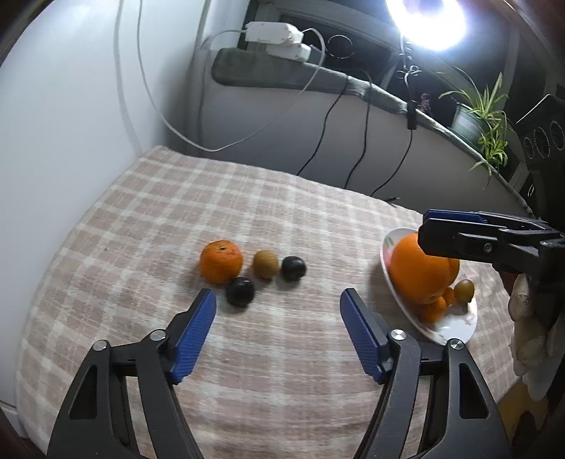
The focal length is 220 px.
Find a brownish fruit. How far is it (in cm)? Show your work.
Location: (265, 262)
Endpoints: (265, 250), (265, 279)
Apparent span = 279 - 250 = 29 px
Real span: about 2.6 cm
Depth = focal length * real span / apparent span = 220 * 2.6 / 29 = 19.7 cm
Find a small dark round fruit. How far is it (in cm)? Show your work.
Location: (293, 268)
Endpoints: (280, 268), (306, 268)
Apparent span = 306 - 280 = 26 px
Real span: about 2.4 cm
Depth = focal length * real span / apparent span = 220 * 2.4 / 26 = 20.3 cm
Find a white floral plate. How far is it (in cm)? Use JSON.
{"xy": [438, 332], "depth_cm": 17.2}
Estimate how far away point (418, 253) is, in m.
0.168
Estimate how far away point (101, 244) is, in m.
0.171
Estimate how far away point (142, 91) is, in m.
0.228
